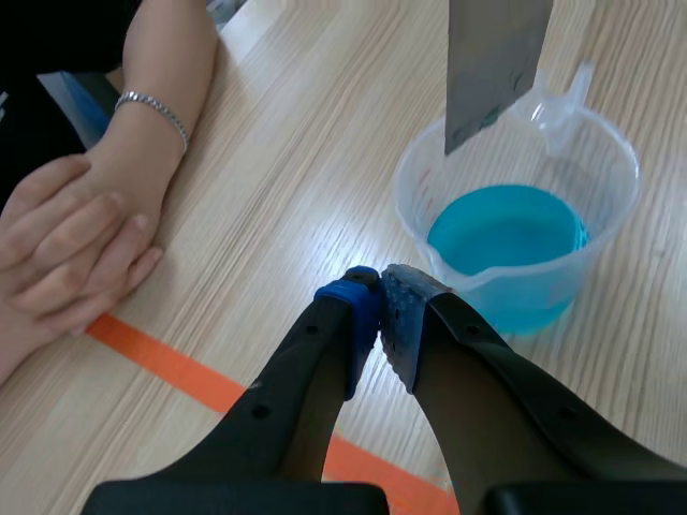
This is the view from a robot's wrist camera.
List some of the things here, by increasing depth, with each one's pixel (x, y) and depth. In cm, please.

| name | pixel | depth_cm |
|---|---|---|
| clear plastic measuring cup | [556, 145] | 19.6 |
| orange tape strip | [407, 493] | 19.9 |
| blue liquid | [509, 225] | 22.6 |
| silver chain bracelet | [130, 96] | 34.8 |

